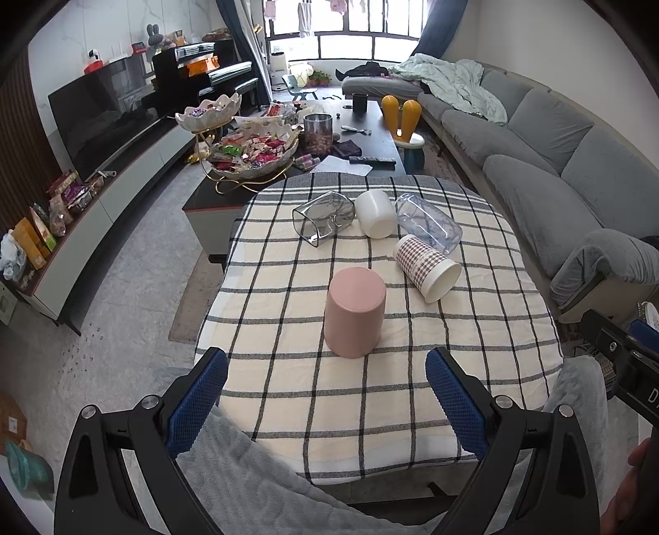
Measured point to point, the white cup at (375, 213) and the checked tablecloth at (288, 383) are 28.9 cm apart.
Measured point to point, the dark coffee table at (377, 144) and the grey blanket at (264, 486) are 106.6 cm apart.
Measured point to point, the pink cup at (355, 312) and the patterned paper cup at (427, 267) are 15.0 cm apart.
When the checked tablecloth at (288, 383) and the white cup at (375, 213) are compared by distance to the camera, the closer is the checked tablecloth.
The estimated width of the pink cup at (355, 312) is 6.3 cm.
